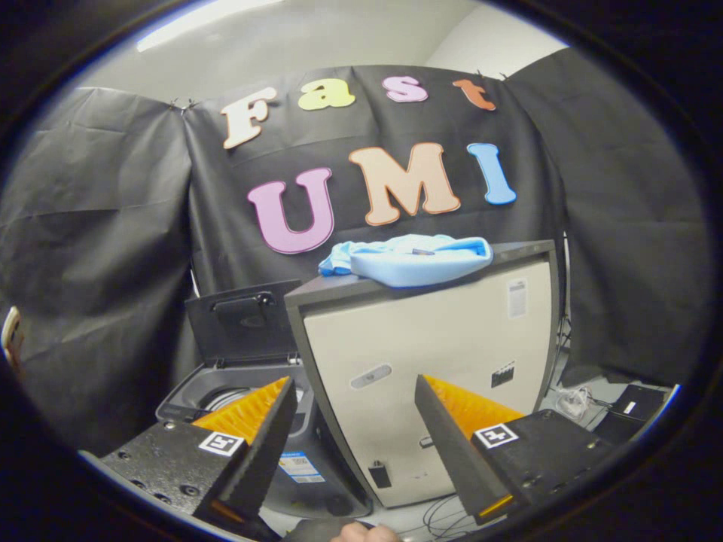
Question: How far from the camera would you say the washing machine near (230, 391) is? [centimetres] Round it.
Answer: 51cm

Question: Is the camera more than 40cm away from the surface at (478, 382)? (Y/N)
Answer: N

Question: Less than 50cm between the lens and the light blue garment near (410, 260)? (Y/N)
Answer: Y

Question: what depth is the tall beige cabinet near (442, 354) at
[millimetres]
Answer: 270mm

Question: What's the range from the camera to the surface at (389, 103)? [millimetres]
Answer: 730mm

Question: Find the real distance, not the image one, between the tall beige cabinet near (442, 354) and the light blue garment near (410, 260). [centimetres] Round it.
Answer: 14cm

